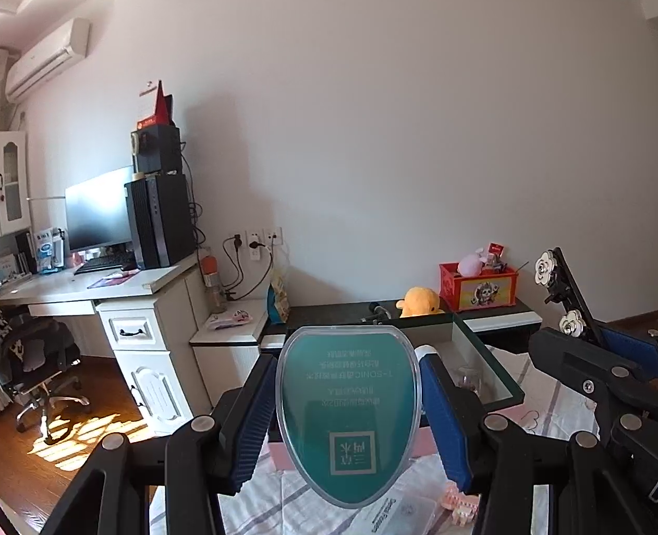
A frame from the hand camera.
**Question:** Can you tell how far the spot at (414, 491) is from the camera?
**Answer:** 24.9 cm

**Question:** How far back from the lens is the spot at (148, 175)?
**Answer:** 109.7 cm

**Question:** Which is closest to the camera between the spot at (499, 387) and the spot at (168, 484)?
**Answer:** The spot at (168, 484)

**Question:** Quick one: depth of the spot at (301, 359)?
**Answer:** 11.3 cm

**Question:** From this vantage point, how far off is the spot at (453, 475)?
**Answer:** 6.6 cm

**Question:** Depth of the spot at (264, 513) from the viewer?
**Answer:** 23.6 cm

